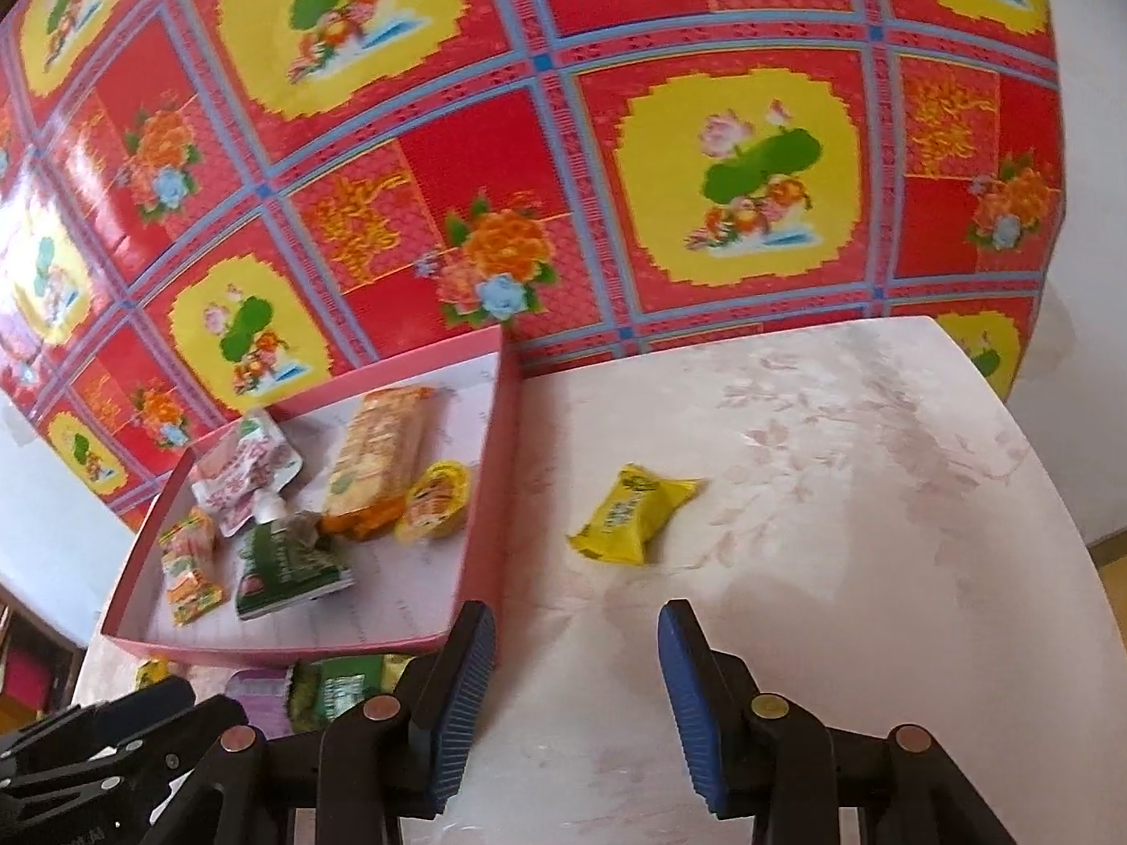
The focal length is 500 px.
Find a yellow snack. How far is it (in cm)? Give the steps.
Pixel: (643, 499)
Endpoints: (599, 559), (660, 477)
Size in pixels = sqrt((660 - 599)^2 + (559 - 477)^2) = 102 px
Real size: about 3.6 cm
Depth = focal length * real size / size in pixels = 500 * 3.6 / 102 = 17.6 cm
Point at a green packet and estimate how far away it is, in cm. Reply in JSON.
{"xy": [289, 564], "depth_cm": 17.2}
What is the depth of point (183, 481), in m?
0.284
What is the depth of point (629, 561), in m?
0.164
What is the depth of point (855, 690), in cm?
11.8
